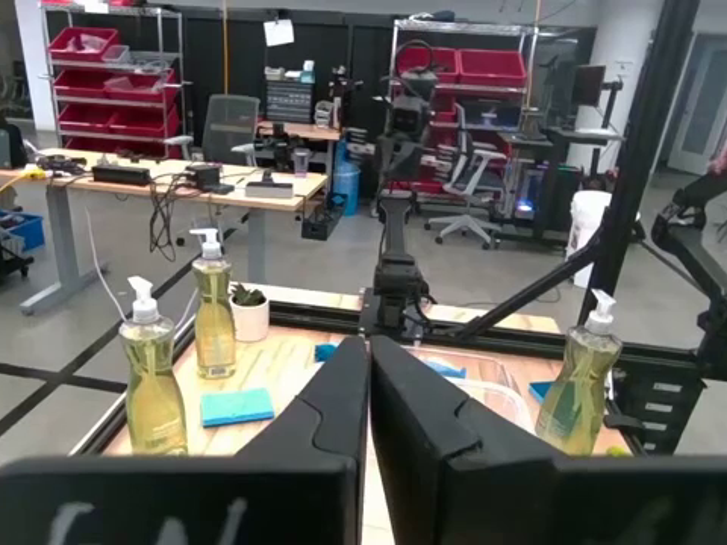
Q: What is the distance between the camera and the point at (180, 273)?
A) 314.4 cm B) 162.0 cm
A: A
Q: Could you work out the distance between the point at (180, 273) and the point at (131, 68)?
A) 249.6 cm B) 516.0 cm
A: A
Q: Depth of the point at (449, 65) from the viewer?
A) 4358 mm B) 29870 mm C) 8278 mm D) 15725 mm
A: A
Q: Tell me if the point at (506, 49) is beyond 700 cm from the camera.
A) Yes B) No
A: B
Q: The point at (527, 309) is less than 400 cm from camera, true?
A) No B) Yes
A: B
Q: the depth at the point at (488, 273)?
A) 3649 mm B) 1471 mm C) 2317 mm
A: A
